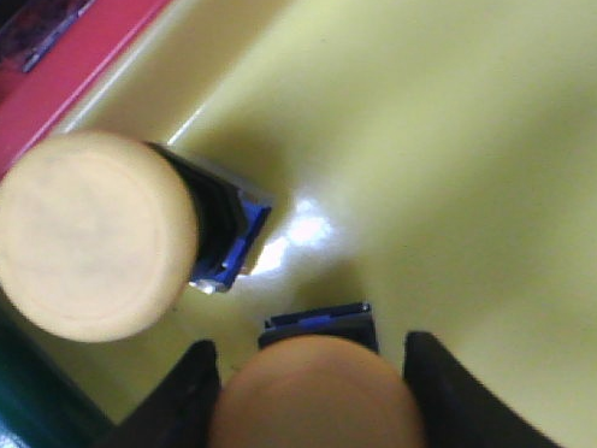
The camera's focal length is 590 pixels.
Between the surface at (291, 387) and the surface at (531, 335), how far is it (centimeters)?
I get 9.2 centimeters.
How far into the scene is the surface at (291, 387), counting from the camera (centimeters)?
Close to 9.8 centimeters.
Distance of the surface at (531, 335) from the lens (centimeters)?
Around 16.3 centimeters.
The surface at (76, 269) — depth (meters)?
About 0.100 meters.
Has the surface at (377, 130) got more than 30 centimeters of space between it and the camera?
no
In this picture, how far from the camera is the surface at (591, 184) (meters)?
It's 0.161 meters away.
